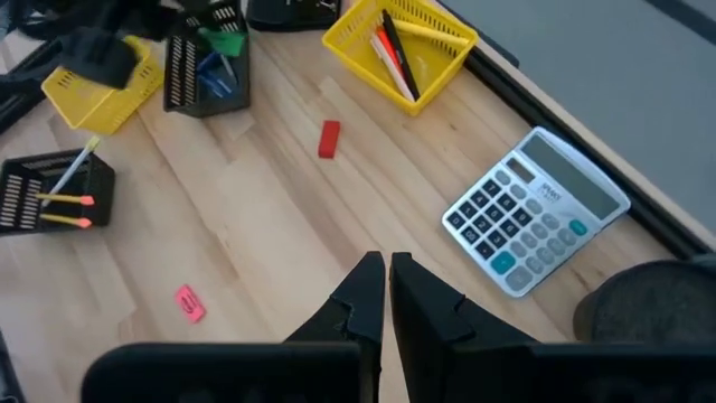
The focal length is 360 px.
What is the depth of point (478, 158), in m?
0.425
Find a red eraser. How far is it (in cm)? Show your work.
Location: (331, 127)
Edges: (325, 157), (333, 121)
Apparent size = √((333 − 325)² + (157 − 121)²) = 37 px
Physical size ≈ 4.9 cm
Distance = focal length × physical size ÷ apparent size = 360 × 4.9 ÷ 37 = 47.7 cm
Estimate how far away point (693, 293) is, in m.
0.274
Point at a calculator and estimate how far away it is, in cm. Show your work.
Location: (545, 199)
Edges: (477, 264), (589, 161)
Apparent size = √((589 − 477)² + (264 − 161)²) = 152 px
Physical size ≈ 15.0 cm
Distance = focal length × physical size ÷ apparent size = 360 × 15.0 ÷ 152 = 35.5 cm
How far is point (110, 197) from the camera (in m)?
0.519
